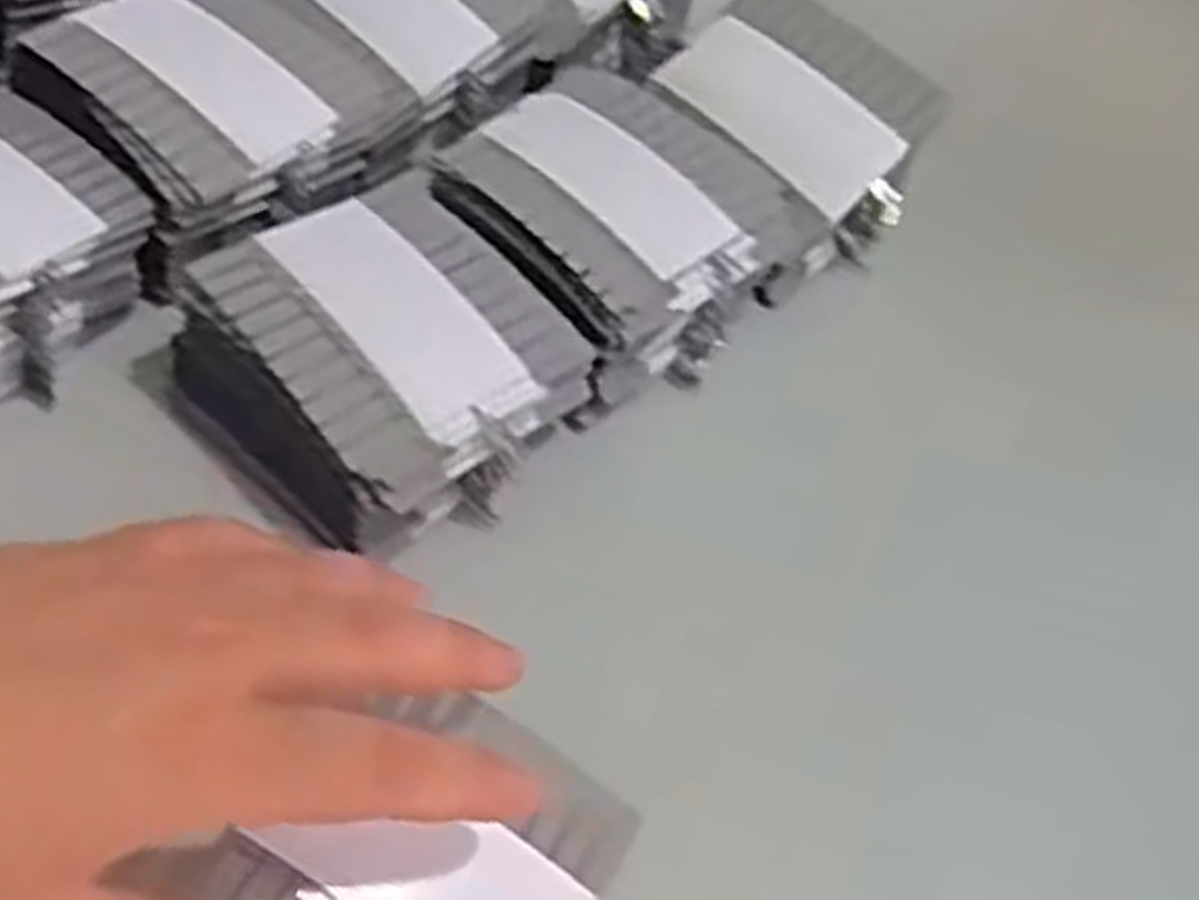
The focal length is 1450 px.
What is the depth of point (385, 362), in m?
0.39
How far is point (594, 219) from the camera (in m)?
0.44
